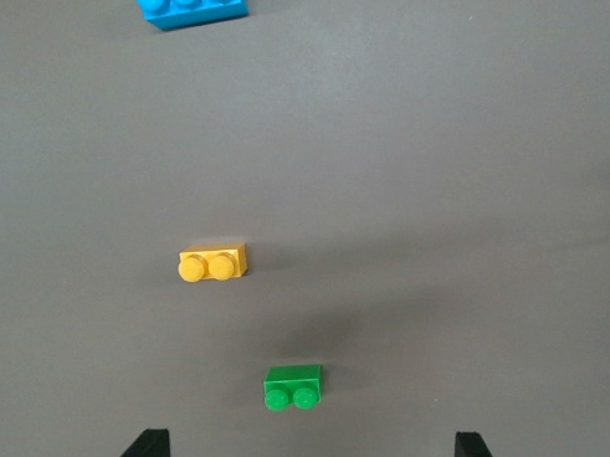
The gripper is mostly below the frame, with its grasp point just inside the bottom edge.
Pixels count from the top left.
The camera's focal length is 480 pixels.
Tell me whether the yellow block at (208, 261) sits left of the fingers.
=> Yep
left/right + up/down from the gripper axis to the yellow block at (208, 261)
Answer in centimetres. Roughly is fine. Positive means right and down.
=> (-14, -3)
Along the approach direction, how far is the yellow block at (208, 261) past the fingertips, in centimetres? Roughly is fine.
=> 35
